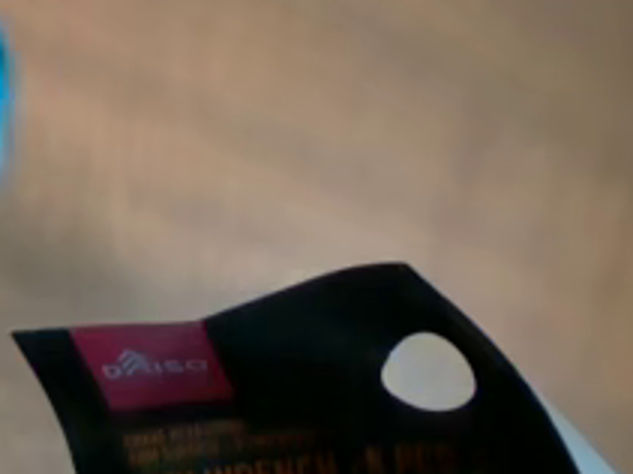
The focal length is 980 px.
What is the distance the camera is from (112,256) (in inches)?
12.44

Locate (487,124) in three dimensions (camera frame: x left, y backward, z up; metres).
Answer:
(-0.072, -0.411, 0.047)

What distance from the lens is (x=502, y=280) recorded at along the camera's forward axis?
416 mm

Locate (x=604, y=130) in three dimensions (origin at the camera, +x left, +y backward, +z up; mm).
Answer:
(-135, -455, 49)

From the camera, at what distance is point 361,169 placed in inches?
14.71

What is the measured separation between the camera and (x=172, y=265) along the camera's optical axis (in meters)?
0.328

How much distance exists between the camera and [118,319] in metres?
0.324

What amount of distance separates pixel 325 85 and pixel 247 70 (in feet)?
0.110

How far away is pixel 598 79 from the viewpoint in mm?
452

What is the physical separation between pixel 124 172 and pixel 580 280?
0.743 ft

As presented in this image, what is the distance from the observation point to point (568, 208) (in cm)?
44.0

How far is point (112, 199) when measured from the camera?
31.6 centimetres

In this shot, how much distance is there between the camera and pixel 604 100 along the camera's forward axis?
455mm

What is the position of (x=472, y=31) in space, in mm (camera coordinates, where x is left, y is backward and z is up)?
(-65, -407, 84)
